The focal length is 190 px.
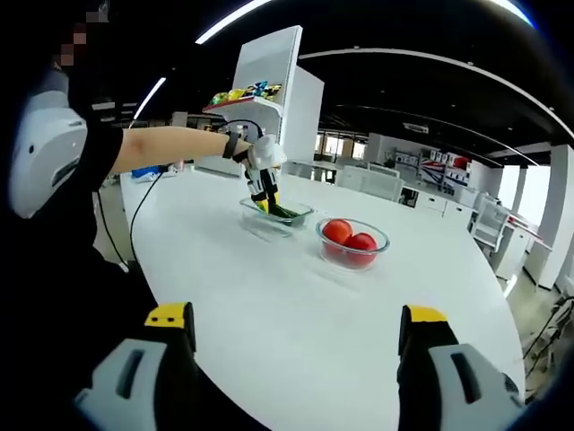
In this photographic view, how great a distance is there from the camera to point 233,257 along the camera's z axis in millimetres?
371

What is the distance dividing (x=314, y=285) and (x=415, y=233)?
521mm

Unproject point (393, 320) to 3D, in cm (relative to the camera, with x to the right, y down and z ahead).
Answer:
(15.4, 17.0, 24.8)

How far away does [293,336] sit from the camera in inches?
8.54

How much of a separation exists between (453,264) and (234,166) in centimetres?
124.2

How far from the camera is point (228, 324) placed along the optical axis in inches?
8.55

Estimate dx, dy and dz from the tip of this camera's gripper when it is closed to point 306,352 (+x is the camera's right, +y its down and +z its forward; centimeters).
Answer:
(-0.2, 11.7, 6.6)

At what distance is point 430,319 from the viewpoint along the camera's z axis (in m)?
0.075

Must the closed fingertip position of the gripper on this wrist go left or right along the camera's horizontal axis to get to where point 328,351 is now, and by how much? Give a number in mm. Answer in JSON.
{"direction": "right", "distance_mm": 27}

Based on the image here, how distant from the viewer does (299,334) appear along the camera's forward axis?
22.1 centimetres

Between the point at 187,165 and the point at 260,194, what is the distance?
4.825 ft

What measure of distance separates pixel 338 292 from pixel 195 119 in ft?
25.723

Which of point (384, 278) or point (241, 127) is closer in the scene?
point (384, 278)

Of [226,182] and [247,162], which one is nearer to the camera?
[247,162]

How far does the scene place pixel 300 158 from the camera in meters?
3.414

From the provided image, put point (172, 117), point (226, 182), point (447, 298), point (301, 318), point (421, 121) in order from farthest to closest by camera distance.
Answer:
point (172, 117) → point (421, 121) → point (226, 182) → point (447, 298) → point (301, 318)

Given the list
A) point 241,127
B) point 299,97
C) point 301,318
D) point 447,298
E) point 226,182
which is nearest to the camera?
point 301,318

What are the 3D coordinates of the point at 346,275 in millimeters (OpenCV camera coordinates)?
(97, 119, 362)

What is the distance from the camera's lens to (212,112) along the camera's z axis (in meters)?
1.357

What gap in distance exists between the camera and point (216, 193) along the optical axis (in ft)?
2.575

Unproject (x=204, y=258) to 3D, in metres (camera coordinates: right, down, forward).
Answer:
(-0.193, 0.086, 0.349)

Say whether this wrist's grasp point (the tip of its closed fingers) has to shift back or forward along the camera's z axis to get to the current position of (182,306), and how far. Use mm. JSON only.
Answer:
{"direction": "back", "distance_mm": 42}

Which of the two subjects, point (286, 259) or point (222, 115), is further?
point (222, 115)

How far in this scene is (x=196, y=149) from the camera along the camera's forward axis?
0.358m

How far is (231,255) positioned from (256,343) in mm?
215

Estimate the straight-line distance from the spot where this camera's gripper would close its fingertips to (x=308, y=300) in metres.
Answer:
0.179

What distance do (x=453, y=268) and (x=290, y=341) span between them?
0.496m
